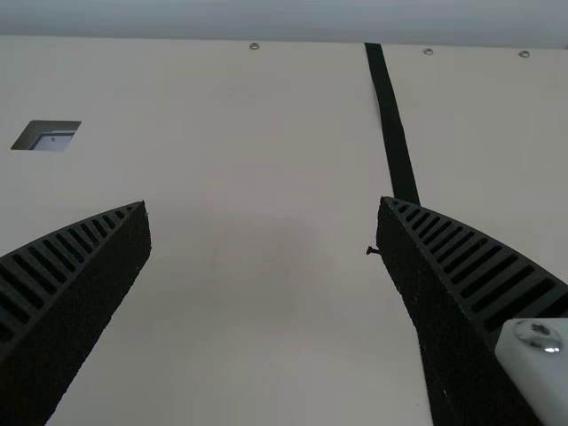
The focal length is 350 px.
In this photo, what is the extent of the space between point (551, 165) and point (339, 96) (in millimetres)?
255

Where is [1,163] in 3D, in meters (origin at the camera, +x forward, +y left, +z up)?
(0.376, 0.309, 0.053)

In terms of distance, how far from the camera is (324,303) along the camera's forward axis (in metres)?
0.286

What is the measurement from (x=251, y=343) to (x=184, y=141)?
243 millimetres

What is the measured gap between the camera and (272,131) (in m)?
0.410

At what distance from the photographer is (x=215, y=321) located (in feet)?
0.906

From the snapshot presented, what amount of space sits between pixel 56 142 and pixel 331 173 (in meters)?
0.316

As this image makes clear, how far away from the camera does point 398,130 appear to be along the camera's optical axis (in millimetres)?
411

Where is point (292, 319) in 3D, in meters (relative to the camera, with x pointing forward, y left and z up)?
(0.278, -0.006, -0.086)

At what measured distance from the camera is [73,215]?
13.24 inches

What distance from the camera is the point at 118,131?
16.08 inches

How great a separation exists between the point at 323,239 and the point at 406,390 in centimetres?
13.8

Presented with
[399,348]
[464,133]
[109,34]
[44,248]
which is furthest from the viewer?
[109,34]

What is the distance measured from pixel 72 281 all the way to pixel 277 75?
1.474ft

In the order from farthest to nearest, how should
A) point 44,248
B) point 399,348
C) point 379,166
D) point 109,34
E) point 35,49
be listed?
point 109,34
point 35,49
point 379,166
point 399,348
point 44,248

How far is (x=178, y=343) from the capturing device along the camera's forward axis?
0.266 metres

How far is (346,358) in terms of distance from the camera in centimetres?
26.0

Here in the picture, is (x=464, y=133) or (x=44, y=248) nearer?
(x=44, y=248)

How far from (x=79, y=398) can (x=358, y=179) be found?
30.3cm

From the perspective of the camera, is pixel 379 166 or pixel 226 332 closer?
pixel 226 332

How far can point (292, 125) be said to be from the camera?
0.417 m

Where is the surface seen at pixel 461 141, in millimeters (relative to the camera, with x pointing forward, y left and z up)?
(402, -205, 82)

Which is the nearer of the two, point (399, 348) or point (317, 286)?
point (399, 348)
